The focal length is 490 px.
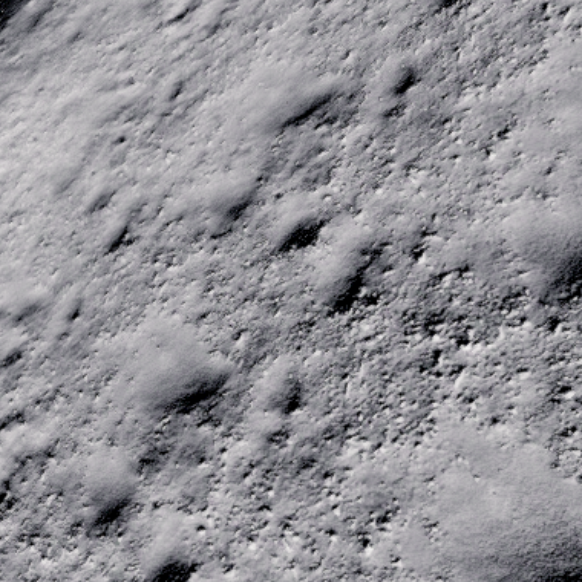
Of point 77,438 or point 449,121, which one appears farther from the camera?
point 77,438

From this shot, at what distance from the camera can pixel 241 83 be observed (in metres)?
7.61

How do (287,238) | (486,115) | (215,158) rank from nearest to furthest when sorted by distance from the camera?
1. (486,115)
2. (287,238)
3. (215,158)

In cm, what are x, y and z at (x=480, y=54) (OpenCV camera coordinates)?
(220, -278, 581)

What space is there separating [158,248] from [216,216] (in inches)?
42.2

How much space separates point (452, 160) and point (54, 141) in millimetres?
7774

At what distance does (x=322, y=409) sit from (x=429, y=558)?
63.7 inches

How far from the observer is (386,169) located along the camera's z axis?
5913 millimetres

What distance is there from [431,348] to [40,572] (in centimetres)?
567

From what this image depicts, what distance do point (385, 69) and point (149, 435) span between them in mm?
5617

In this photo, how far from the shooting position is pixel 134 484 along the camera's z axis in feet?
19.9

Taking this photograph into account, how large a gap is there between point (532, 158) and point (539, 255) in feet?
3.53

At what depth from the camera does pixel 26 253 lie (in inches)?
341

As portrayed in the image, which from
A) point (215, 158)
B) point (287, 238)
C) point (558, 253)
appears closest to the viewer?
point (558, 253)

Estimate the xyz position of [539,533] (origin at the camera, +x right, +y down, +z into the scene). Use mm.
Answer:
(1984, 1942, 4156)

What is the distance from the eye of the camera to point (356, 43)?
6.76 m

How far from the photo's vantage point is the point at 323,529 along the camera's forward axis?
489 cm

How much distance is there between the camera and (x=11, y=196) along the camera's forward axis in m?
9.45

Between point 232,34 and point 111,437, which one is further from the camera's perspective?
point 232,34

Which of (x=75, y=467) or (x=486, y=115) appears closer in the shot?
(x=486, y=115)

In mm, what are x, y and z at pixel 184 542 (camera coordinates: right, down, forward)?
(-1202, 2803, 5504)

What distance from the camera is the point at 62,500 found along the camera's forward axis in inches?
255

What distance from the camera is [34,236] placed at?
874cm
